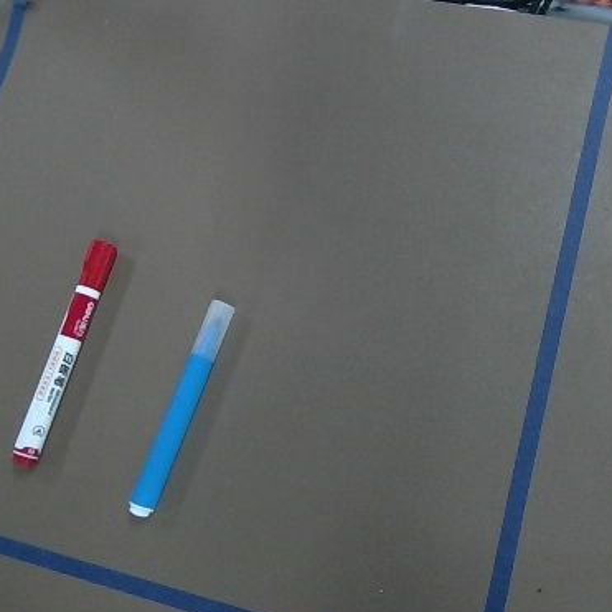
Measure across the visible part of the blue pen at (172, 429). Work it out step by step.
Physical size ≈ 13.2 cm
Opposite edges: (138, 515), (224, 304)
Apparent size = sqrt((224 - 138)^2 + (515 - 304)^2) = 228 px
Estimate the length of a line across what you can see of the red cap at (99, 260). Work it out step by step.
Physical size ≈ 3.1 cm
Opposite edges: (90, 288), (106, 241)
Apparent size = sqrt((106 - 90)^2 + (288 - 241)^2) = 50 px
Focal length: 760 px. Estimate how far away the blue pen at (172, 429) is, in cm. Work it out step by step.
Distance = focal length * physical size / apparent size = 760 * 13.2 / 228 = 44.0 cm
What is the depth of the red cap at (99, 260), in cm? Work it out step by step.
Distance = focal length * physical size / apparent size = 760 * 3.1 / 50 = 47.1 cm
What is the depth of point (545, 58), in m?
0.480
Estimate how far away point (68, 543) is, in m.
0.448
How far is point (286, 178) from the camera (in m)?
0.485
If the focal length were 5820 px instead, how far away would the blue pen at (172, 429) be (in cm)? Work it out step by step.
Distance = focal length * physical size / apparent size = 5820 * 13.2 / 228 = 336.9 cm
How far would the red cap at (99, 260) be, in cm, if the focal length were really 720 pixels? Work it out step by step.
Distance = focal length * physical size / apparent size = 720 * 3.1 / 50 = 44.6 cm
